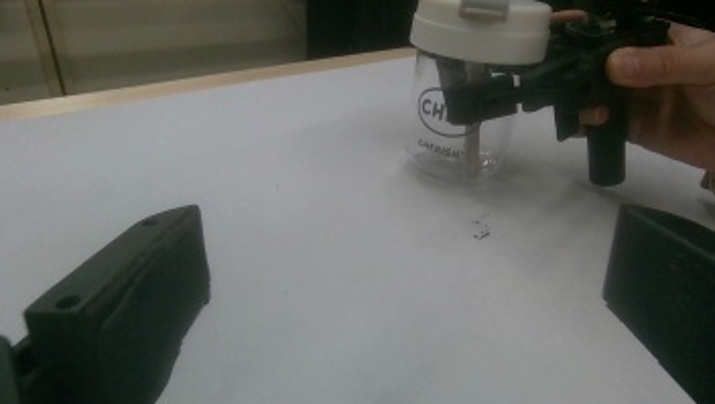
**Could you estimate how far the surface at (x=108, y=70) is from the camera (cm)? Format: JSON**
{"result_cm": 147.3}

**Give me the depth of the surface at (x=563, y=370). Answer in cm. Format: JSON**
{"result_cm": 18.3}

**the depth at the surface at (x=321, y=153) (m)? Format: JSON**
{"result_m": 0.335}

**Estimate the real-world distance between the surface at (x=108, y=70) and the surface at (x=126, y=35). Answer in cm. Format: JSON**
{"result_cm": 13.1}

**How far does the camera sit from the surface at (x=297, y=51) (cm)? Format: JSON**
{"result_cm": 199.3}

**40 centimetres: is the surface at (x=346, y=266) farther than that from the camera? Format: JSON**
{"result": false}

